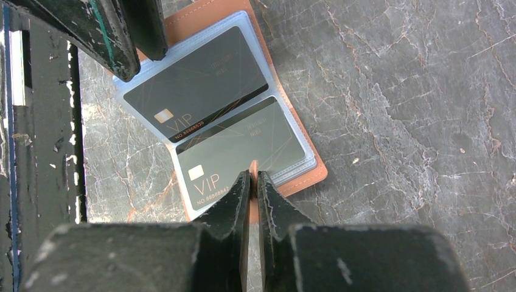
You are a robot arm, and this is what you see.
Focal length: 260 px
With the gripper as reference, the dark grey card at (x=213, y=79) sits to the left.
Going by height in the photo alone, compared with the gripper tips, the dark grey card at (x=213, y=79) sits higher.
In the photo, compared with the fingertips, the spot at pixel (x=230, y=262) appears lower.
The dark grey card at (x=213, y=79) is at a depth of 17.4 centimetres.
